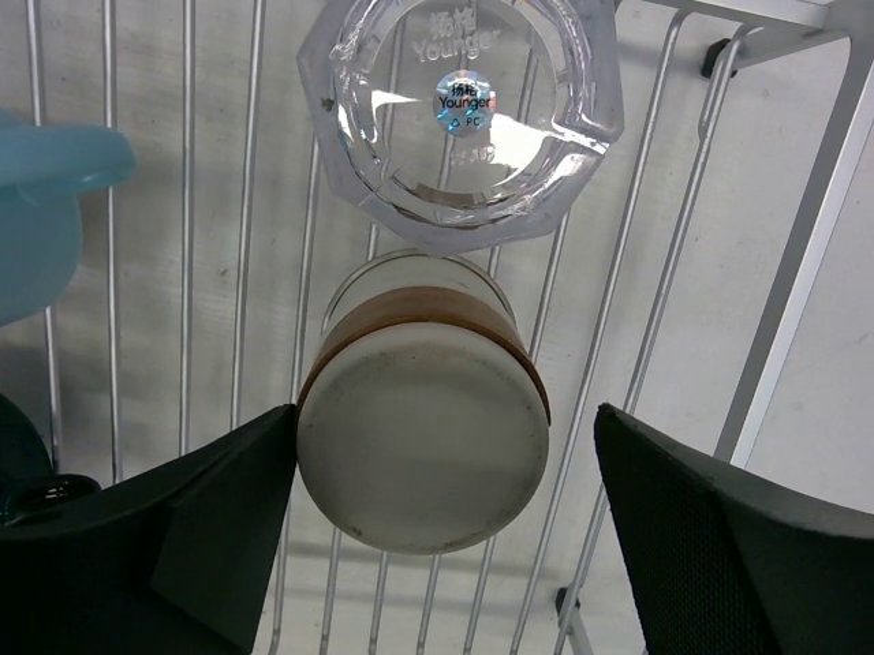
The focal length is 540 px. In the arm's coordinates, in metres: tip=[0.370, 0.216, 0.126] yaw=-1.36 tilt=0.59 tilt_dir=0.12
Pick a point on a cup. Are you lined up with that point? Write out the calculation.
Cup: pixel (424, 429)
Going straight down, the gripper lands at: (442, 400)
Offset right in the image: about -0.005 m
Offset up in the image: about 0.000 m
Image right, in the arm's axes = (cos(yaw), sin(yaw)) = (cos(-1.36), sin(-1.36)) = (0.209, -0.978)
Image up, in the arm's axes = (-sin(yaw), cos(yaw)) = (0.978, 0.209)
Move = offset right * image right + offset up * image up = -0.005 * (0.209, -0.978) + 0.000 * (0.978, 0.209) = (-0.001, 0.005) m
Goal = tip + move = (0.370, 0.216) + (-0.001, 0.005) = (0.369, 0.221) m
Length of the move = sqrt((-0.001)^2 + 0.005^2) = 0.005 m
Lined up (within 0.02 m)? 0.005 < 0.02, so yes
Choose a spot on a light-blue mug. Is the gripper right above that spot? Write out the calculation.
Light-blue mug: pixel (52, 163)
Going straight down, the gripper lands at: (442, 400)
Offset right in the image: about -0.102 m
Offset up in the image: about 0.063 m
Image right, in the arm's axes = (cos(yaw), sin(yaw)) = (cos(-1.36), sin(-1.36)) = (0.209, -0.978)
Image up, in the arm's axes = (-sin(yaw), cos(yaw)) = (0.978, 0.209)
Move = offset right * image right + offset up * image up = -0.102 * (0.209, -0.978) + 0.063 * (0.978, 0.209) = (0.040, 0.113) m
Goal = tip + move = (0.370, 0.216) + (0.040, 0.113) = (0.410, 0.329) m
Length of the move = sqrt(0.040^2 + 0.113^2) = 0.120 m
Lined up (within 0.02 m)? 0.120 >= 0.02, so no
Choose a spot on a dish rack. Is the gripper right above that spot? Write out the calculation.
Dish rack: pixel (779, 27)
Going straight down, the gripper lands at: (442, 400)
Offset right in the image: about 0.112 m
Offset up in the image: about 0.107 m
Image right, in the arm's axes = (cos(yaw), sin(yaw)) = (cos(-1.36), sin(-1.36)) = (0.209, -0.978)
Image up, in the arm's axes = (-sin(yaw), cos(yaw)) = (0.978, 0.209)
Move = offset right * image right + offset up * image up = 0.112 * (0.209, -0.978) + 0.107 * (0.978, 0.209) = (0.128, -0.087) m
Goal = tip + move = (0.370, 0.216) + (0.128, -0.087) = (0.498, 0.129) m
Length of the move = sqrt(0.128^2 + (-0.087)^2) = 0.155 m
Lined up (within 0.02 m)? 0.155 >= 0.02, so no
